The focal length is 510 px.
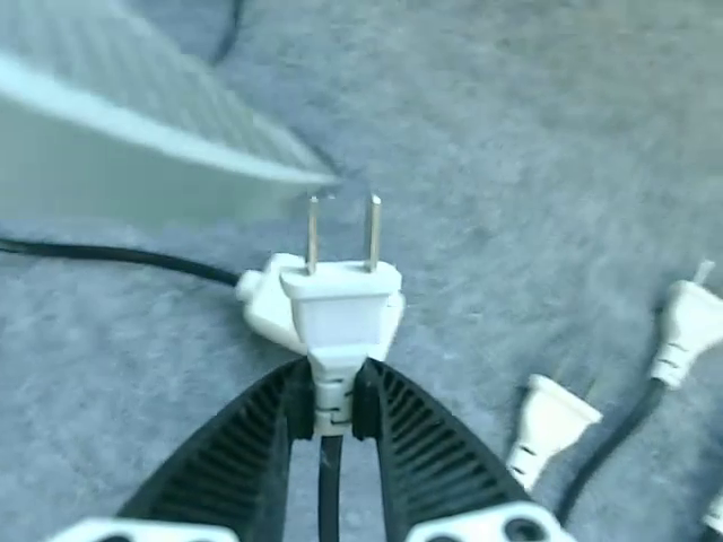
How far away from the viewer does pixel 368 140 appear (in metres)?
0.213

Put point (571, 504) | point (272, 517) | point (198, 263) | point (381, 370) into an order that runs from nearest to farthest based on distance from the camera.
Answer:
1. point (272, 517)
2. point (381, 370)
3. point (571, 504)
4. point (198, 263)

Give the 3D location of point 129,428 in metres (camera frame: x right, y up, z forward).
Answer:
(-0.081, -0.052, 0.171)

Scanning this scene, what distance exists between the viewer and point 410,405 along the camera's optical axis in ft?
0.350

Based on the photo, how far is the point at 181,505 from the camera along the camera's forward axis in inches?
3.13

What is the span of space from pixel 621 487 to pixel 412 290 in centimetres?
9.5

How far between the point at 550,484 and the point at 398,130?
14.6 cm

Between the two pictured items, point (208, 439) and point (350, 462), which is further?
point (350, 462)

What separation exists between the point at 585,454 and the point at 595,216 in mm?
92

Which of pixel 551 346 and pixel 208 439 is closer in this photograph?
pixel 208 439

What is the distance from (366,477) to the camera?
0.167 meters

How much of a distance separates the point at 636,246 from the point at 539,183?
0.147 ft

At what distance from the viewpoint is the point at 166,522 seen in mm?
75

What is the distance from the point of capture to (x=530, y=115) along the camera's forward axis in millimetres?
221

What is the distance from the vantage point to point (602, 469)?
17.0 cm

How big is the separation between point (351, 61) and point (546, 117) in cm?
8.9

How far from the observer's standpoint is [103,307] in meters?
0.185

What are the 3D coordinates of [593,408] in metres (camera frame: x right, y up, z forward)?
(0.076, -0.047, 0.177)

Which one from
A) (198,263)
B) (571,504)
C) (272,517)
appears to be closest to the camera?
(272,517)

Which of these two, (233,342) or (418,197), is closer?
(233,342)

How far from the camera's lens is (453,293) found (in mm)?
191

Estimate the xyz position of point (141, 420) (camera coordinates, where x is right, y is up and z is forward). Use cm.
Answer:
(-7.8, -5.0, 17.2)
